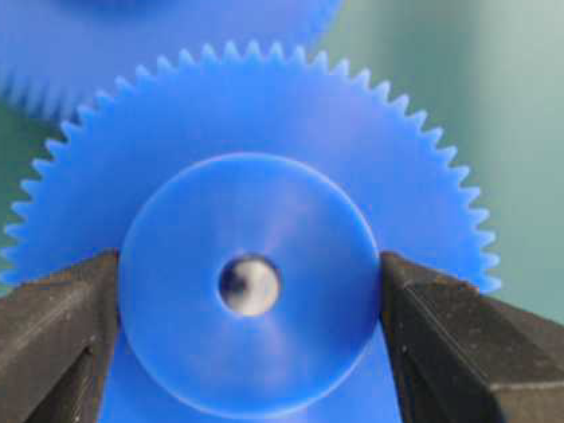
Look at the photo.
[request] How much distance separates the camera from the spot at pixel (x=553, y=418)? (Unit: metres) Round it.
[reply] around 0.09 metres
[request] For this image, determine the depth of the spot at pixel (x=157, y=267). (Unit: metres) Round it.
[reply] around 0.16 metres
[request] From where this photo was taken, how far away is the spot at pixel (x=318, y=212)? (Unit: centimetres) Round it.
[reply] around 16 centimetres
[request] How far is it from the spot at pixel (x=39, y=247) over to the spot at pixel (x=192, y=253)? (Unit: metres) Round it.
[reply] around 0.03 metres
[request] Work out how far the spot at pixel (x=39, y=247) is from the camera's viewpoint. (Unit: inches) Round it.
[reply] around 7 inches
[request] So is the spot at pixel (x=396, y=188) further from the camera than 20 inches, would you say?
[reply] no
